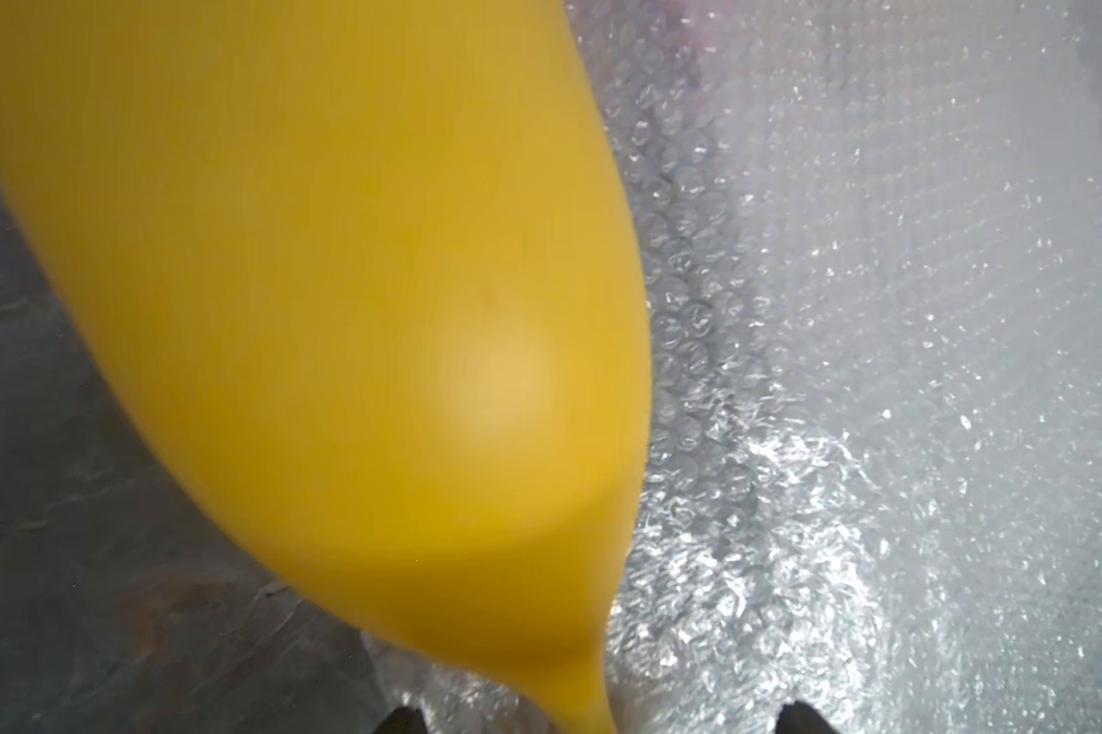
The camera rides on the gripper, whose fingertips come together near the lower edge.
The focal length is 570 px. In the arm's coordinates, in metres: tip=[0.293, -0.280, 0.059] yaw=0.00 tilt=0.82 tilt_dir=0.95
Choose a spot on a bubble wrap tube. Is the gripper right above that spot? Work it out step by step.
Bubble wrap tube: at (936, 538)
Where the gripper would land: (493, 662)
Gap right in the picture ≈ 0.174 m
Gap up in the picture ≈ 0.022 m
Picture right, in the arm's axes = (cos(yaw), sin(yaw)) = (cos(0.00), sin(0.00)) = (1.000, 0.000)
Picture up, in the arm's axes = (-sin(yaw), cos(yaw)) = (0.000, 1.000)
Move = gap right * picture right + gap up * picture up = 0.174 * (1.000, 0.000) + 0.022 * (0.000, 1.000) = (0.174, 0.022) m
Goal = tip + move = (0.293, -0.280) + (0.174, 0.022) = (0.467, -0.258) m
Length of the move = sqrt(0.174^2 + 0.022^2) = 0.175 m
Lined up (within 0.02 m)? 0.175 >= 0.02, so no
